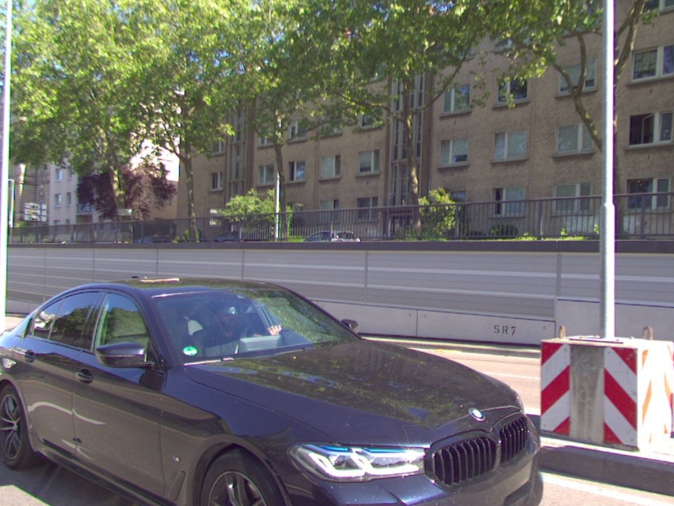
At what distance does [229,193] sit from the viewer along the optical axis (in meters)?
46.7

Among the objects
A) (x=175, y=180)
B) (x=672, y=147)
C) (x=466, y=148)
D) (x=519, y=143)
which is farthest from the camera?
(x=175, y=180)

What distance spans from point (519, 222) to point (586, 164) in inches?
163

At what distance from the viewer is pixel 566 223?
2777 cm

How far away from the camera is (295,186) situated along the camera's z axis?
4151 centimetres

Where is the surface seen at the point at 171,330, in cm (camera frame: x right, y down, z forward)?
(-149, 69, 557)

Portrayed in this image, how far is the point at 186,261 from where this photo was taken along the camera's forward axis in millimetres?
24745

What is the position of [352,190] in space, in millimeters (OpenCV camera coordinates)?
(1018, -3743, 37686)

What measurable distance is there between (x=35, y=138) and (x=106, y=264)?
45.6ft

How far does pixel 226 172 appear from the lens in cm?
4666

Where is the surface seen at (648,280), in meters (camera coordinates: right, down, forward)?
(6.54, 0.56, 12.43)

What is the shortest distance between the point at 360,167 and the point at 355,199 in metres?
1.89

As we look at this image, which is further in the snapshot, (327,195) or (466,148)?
(327,195)

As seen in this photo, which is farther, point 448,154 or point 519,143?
point 448,154

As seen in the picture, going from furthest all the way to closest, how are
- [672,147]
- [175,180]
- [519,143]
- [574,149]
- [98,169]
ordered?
[175,180], [98,169], [519,143], [574,149], [672,147]

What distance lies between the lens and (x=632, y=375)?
33.9 ft

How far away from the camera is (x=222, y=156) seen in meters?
47.6

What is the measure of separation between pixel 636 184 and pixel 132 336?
2863 cm

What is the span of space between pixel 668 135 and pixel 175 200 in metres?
47.7

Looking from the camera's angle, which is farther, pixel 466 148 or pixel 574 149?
pixel 466 148

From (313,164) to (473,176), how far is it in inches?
493

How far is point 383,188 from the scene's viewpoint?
3545cm

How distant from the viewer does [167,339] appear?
550cm
